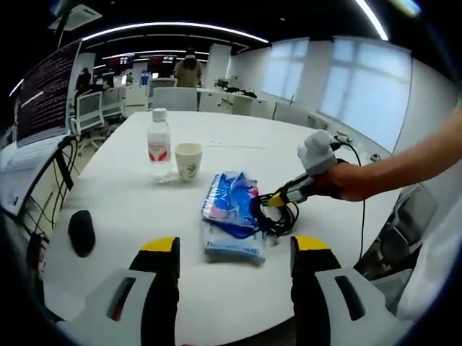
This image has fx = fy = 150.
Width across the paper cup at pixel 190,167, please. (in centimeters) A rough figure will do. 6cm
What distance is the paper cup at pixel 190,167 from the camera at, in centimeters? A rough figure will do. 35cm
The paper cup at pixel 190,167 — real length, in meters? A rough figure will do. 0.10m
